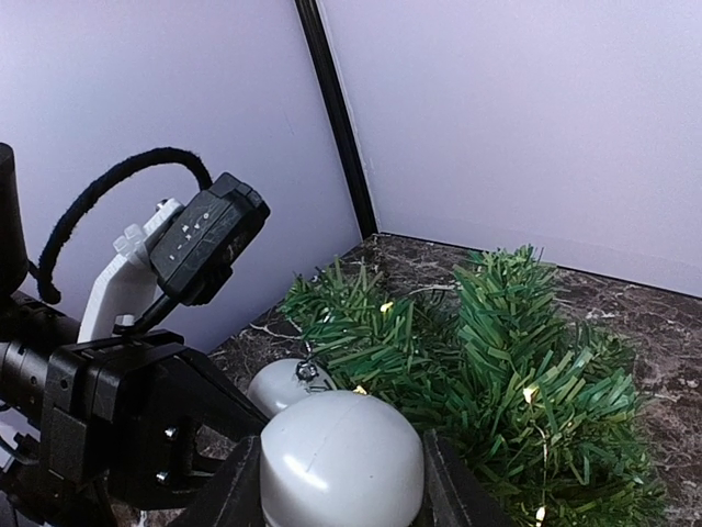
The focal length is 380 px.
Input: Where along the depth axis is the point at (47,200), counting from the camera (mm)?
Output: 422 mm
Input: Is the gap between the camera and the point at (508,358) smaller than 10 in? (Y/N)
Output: Y
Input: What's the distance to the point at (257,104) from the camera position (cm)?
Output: 63.7 cm
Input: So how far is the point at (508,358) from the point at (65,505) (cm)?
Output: 17.4 cm
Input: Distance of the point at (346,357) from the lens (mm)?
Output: 154 mm
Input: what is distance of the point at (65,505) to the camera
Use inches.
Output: 3.6 in
